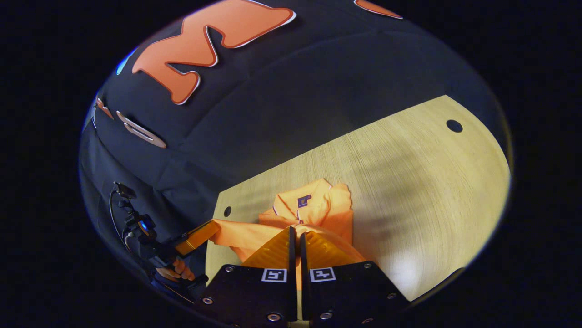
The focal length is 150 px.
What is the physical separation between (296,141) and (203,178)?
46.0cm

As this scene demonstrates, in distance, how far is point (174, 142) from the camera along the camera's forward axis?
390 millimetres

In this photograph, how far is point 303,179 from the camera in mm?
399

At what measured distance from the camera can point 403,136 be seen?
273 mm

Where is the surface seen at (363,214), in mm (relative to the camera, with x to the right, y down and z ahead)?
(135, 100, 239)

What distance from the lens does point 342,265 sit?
0.215ft

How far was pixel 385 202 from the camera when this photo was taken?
0.225 meters

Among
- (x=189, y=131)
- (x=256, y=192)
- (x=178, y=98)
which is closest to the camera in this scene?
(x=178, y=98)

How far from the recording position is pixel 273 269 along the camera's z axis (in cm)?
6.6

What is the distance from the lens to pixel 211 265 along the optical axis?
0.366 meters

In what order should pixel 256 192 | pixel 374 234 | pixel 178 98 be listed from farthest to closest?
1. pixel 256 192
2. pixel 178 98
3. pixel 374 234

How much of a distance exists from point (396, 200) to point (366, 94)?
27.6 cm

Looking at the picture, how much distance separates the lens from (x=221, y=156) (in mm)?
469

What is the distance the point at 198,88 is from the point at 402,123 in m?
0.531

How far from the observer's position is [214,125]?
0.352 metres

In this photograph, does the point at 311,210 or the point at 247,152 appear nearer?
the point at 311,210

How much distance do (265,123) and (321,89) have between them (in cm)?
17.1

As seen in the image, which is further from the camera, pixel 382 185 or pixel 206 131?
pixel 206 131

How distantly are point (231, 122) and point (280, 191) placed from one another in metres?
0.260

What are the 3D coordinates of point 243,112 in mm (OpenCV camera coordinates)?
(-120, -155, 327)

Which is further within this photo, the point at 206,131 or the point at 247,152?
the point at 247,152

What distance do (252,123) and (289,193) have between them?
0.234 m

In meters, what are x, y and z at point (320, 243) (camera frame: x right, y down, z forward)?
(0.024, 0.072, 0.107)
